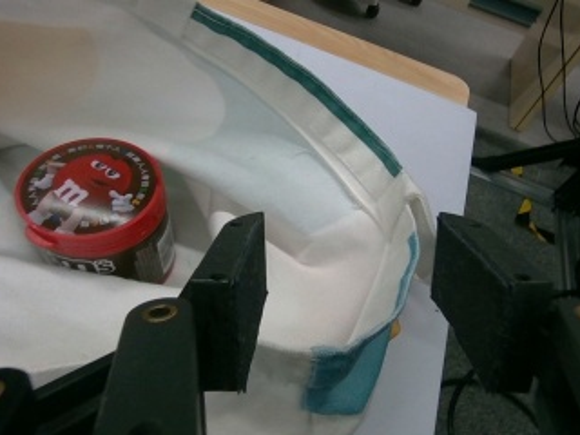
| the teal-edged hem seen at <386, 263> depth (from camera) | 20.6 centimetres |
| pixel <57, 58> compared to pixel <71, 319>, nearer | pixel <71, 319> |
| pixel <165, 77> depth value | 23.4 centimetres |
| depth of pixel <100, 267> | 19.7 centimetres |
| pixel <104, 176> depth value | 19.6 centimetres |
